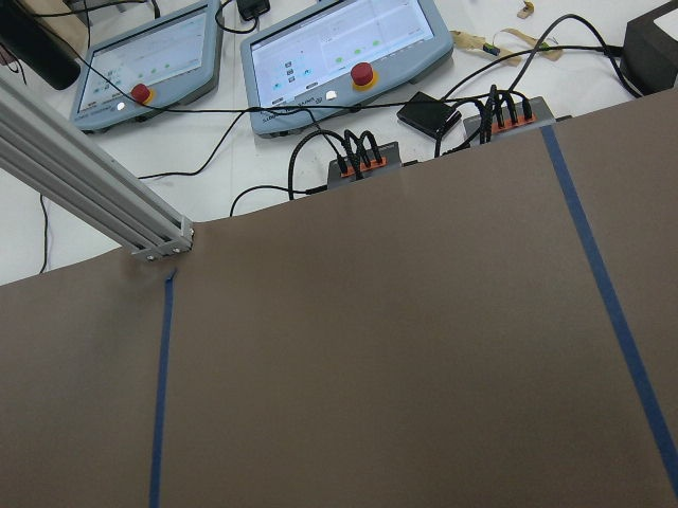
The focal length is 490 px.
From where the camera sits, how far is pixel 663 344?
34.2 cm

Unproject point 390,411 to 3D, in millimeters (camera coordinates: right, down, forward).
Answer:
(39, 125, 386)

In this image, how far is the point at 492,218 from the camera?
0.428 m

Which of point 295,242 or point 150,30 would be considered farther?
point 150,30

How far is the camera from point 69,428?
0.486 metres

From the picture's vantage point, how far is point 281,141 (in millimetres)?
705

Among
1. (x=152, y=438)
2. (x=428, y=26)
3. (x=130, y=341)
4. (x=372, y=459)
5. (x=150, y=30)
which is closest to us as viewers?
(x=372, y=459)

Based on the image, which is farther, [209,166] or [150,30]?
[150,30]

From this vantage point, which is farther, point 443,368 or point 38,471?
point 38,471

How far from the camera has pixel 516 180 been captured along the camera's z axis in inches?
17.17

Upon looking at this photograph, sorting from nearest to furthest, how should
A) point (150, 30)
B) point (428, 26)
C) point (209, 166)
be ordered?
1. point (428, 26)
2. point (209, 166)
3. point (150, 30)

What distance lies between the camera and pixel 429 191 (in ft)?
1.514

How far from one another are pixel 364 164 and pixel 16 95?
1.158ft

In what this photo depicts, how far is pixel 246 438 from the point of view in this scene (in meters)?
0.417

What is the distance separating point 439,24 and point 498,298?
42.7 centimetres

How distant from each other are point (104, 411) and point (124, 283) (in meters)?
0.138

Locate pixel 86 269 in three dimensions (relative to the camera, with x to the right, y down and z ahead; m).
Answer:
(-0.298, 0.020, 0.575)

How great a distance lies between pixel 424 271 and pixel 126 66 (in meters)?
0.738

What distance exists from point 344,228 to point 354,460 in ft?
0.687

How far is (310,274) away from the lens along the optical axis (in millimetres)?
467

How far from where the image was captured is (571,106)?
0.566 m

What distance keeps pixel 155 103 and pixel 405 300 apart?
0.598 meters

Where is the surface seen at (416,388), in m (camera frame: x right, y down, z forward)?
(0.060, 0.108, 0.387)
